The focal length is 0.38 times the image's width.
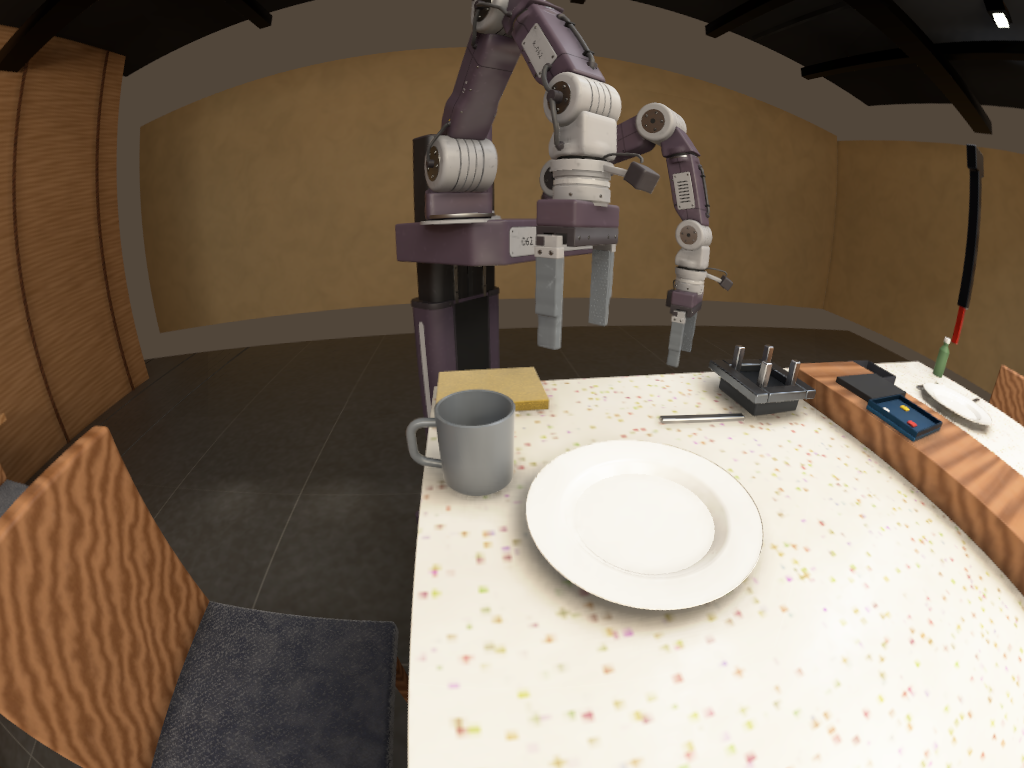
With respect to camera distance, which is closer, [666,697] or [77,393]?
[666,697]

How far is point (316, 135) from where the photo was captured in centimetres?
383.7

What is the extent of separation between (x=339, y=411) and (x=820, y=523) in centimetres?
240.4

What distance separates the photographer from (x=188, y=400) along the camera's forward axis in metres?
2.352

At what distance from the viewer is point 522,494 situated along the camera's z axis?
0.432 m

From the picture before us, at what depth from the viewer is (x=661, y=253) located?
508.3 cm

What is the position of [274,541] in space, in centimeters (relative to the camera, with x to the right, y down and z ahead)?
(-95.0, 63.0, 125.9)

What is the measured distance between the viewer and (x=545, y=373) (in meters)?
2.793

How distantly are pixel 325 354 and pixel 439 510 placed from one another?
10.705 feet

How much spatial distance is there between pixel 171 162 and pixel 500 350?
578.6cm

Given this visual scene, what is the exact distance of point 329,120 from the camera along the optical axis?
3782mm

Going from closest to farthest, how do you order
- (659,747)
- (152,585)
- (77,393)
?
(659,747), (152,585), (77,393)

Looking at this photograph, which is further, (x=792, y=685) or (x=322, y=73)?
(x=322, y=73)

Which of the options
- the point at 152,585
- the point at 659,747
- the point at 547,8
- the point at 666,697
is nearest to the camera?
the point at 659,747

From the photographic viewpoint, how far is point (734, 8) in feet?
6.008

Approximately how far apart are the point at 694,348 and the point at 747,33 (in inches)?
140.53

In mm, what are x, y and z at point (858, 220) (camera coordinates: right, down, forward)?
(6179, -2916, 4495)

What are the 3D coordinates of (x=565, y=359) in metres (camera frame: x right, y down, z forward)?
(0.424, -0.194, 3.050)

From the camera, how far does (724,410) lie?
60.6cm

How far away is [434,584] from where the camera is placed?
31.4 cm

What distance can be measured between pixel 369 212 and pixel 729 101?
5.556 meters

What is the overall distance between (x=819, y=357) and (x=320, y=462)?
14.944 feet

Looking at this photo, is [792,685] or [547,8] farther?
[547,8]
